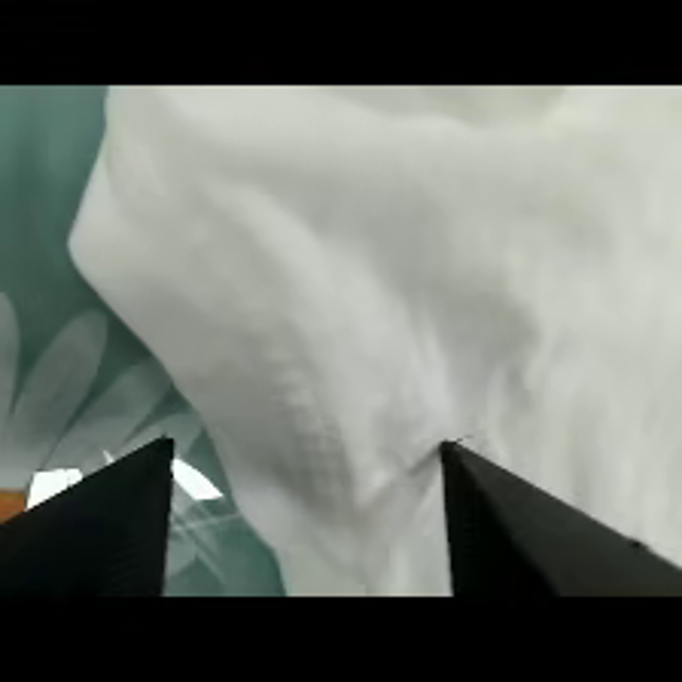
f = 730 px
Seen from the camera, the spot at pixel [59, 220] lies at a depth of 146 mm.
The spot at pixel [187, 509] lies at a distance from the spot at pixel [25, 400] of about 58 mm.
From where the picture was taken, the spot at pixel [187, 509] is about 195 mm away.
The spot at pixel [181, 229] lies at a distance from the spot at pixel [59, 220] of about 28 mm.
